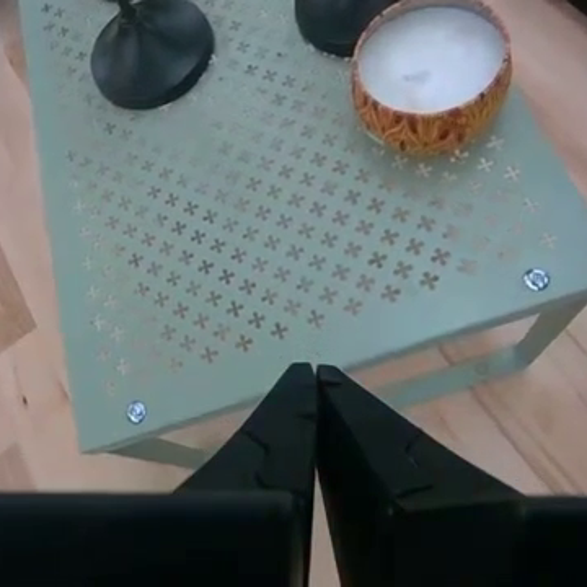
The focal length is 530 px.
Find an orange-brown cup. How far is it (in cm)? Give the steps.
Pixel: (418, 132)
Endpoints: (353, 77), (511, 77)
Span in pixels = 511 − 353 = 158 px
Actual span ≈ 5.9 cm
Depth = focal length × actual span / span in pixels = 530 × 5.9 / 158 = 19.8 cm
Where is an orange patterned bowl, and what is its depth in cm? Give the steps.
Pixel: (432, 67)
Endpoints: (353, 77), (511, 77)
Span in pixels = 511 − 353 = 158 px
Actual span ≈ 5.9 cm
Depth = focal length × actual span / span in pixels = 530 × 5.9 / 158 = 19.8 cm
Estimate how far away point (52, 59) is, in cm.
30.1
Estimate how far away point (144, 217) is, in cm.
25.4
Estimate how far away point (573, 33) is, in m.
0.397
